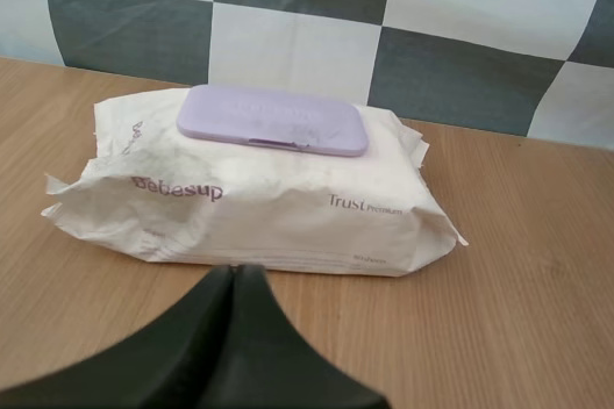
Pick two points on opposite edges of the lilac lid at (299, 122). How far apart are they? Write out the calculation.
True size ≈ 11.0 cm
Endpoints: (181, 107), (365, 131)
Apparent size = sqrt((365 - 181)^2 + (131 - 107)^2) = 186 px
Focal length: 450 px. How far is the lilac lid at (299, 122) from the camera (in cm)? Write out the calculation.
Depth = focal length * true size / apparent size = 450 * 11.0 / 186 = 26.6 cm
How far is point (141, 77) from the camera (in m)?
0.45
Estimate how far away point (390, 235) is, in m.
0.25
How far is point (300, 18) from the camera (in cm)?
41.3
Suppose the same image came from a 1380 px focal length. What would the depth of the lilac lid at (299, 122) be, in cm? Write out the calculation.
Depth = focal length * true size / apparent size = 1380 * 11.0 / 186 = 81.6 cm
